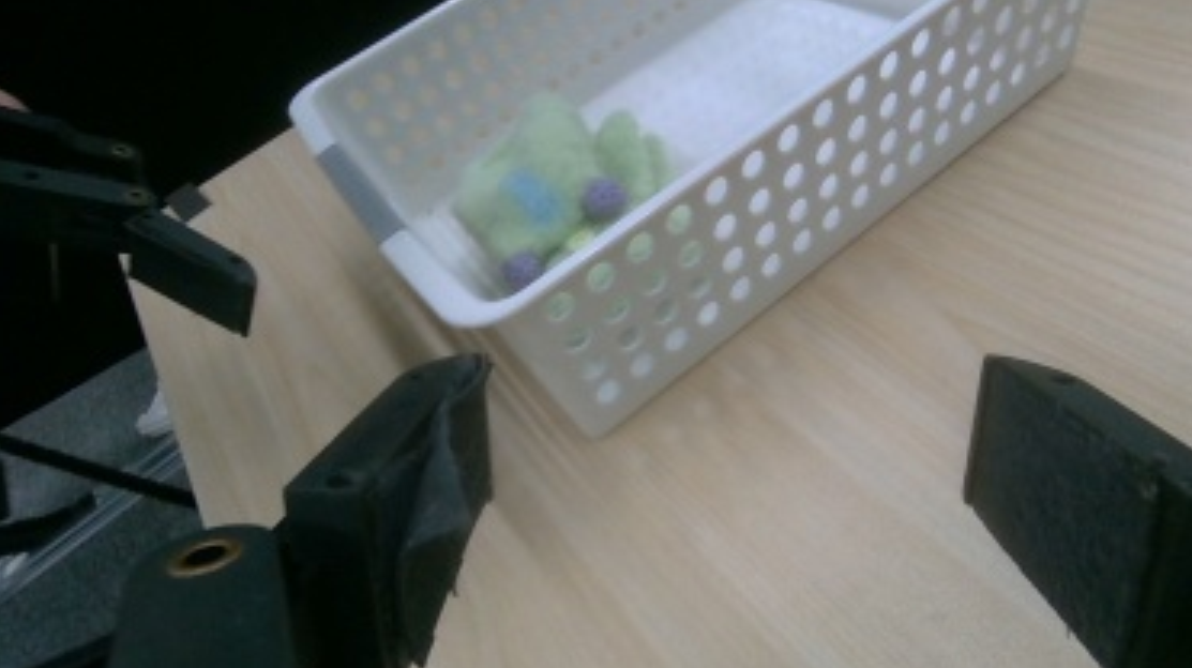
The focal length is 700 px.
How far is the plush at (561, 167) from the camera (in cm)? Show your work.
Actual size ≈ 8.3 cm
Edge pixels: (472, 234), (632, 116)
Size in the image = √((632 − 472)² + (234 − 116)²) = 199 px
Depth = focal length × actual size ÷ size in the image = 700 × 8.3 ÷ 199 = 29.2 cm
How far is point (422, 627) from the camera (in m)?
0.073
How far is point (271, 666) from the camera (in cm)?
5.0
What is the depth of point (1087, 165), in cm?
27.0
